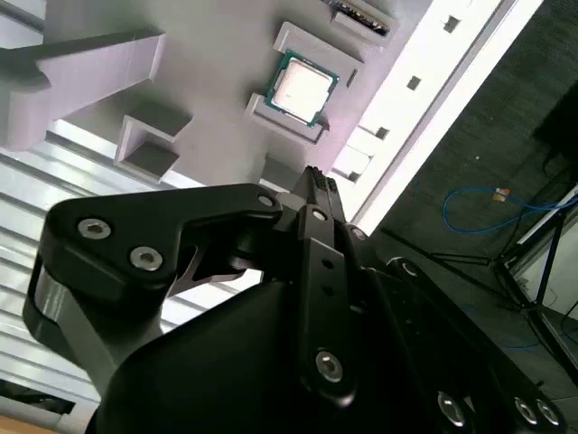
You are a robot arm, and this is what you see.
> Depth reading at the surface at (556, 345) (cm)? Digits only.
93.3
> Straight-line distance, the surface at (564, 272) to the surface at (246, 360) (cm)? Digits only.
175.3
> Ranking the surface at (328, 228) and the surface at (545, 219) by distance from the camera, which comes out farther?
surface at (545, 219)
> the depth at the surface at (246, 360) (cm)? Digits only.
6.6
